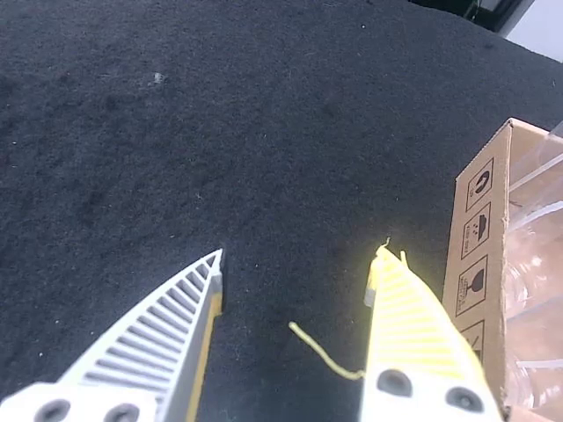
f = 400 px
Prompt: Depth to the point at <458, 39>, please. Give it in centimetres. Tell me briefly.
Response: Seen from the camera, the point at <458, 39> lies at a depth of 34.5 centimetres.

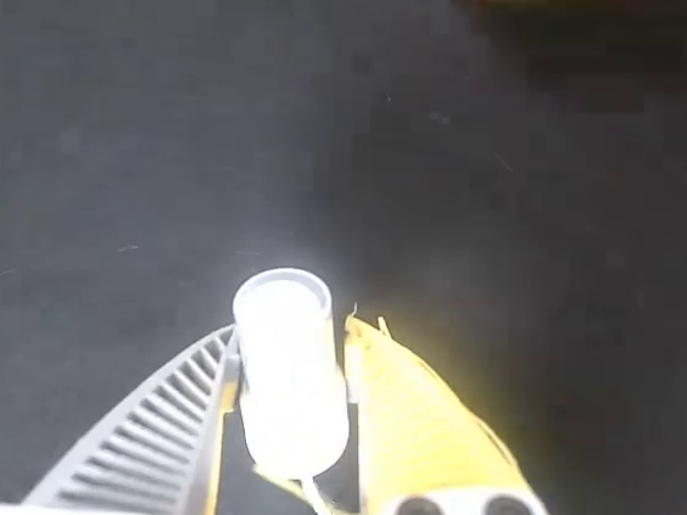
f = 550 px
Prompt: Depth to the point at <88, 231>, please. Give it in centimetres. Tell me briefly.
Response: Seen from the camera, the point at <88, 231> lies at a depth of 15.4 centimetres.

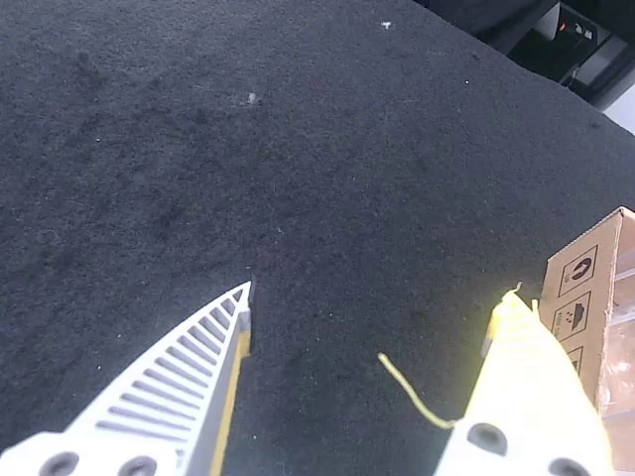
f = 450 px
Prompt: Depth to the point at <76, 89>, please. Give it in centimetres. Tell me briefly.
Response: Seen from the camera, the point at <76, 89> lies at a depth of 22.5 centimetres.

